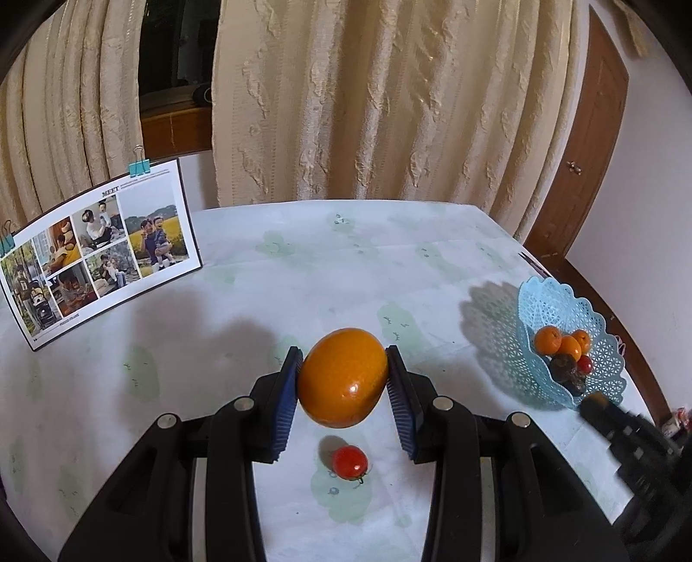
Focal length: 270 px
If I'm looking through this camera, how far away is point x=302, y=365? Reply in plain English. Answer: 10.5 cm, roughly.
If I'm looking through this camera, how far away is point x=352, y=166? Reply in plain English. Answer: 58.9 cm, roughly.
If I'm looking through this camera, how far away is point x=490, y=397? Reply in plain English. Answer: 22.2 cm, roughly.
